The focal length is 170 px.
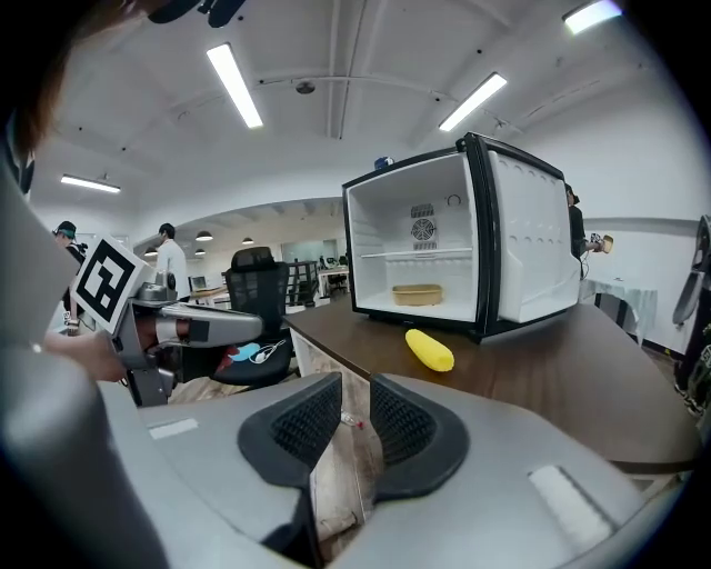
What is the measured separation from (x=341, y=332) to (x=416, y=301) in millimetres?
257

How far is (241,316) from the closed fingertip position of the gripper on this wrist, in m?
0.124

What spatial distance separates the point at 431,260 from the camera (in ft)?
2.028

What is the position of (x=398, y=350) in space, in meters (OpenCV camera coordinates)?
(0.105, 0.158, 0.385)

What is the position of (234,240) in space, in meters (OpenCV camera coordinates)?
(-3.281, -1.225, 3.959)

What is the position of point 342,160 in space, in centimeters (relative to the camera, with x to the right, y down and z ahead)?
(-23.5, -239.9, 279.9)

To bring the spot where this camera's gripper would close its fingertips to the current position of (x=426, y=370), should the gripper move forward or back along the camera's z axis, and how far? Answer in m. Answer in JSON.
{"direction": "forward", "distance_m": 0.191}

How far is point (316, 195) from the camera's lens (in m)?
2.831

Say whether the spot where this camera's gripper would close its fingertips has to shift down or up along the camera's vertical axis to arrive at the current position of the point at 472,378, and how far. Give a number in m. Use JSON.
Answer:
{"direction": "down", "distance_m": 0.118}

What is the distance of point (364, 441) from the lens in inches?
34.76

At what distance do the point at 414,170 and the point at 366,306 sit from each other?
463 mm

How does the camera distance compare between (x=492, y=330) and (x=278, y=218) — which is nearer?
(x=492, y=330)

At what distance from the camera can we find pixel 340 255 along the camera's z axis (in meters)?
4.844

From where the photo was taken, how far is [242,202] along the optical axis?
2.561 metres

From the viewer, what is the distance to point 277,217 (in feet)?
13.484

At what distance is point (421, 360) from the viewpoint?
1.082 feet

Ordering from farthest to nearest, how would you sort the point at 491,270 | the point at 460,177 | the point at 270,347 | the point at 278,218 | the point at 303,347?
the point at 278,218
the point at 270,347
the point at 303,347
the point at 460,177
the point at 491,270

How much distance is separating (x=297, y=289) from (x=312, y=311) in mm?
2795

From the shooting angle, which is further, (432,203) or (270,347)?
(270,347)

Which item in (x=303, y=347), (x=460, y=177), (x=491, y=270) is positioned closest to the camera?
(x=491, y=270)

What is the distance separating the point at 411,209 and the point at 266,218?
454.4 cm

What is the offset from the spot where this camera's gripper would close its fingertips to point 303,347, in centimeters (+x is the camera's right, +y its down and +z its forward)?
(-23.1, 23.6, 63.3)

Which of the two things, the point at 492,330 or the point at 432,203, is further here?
the point at 432,203

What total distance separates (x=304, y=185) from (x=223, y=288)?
2.254 meters

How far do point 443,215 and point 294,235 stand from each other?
14.622 feet

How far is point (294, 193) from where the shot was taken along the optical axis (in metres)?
2.745

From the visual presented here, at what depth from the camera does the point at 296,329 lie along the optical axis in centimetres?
61.6
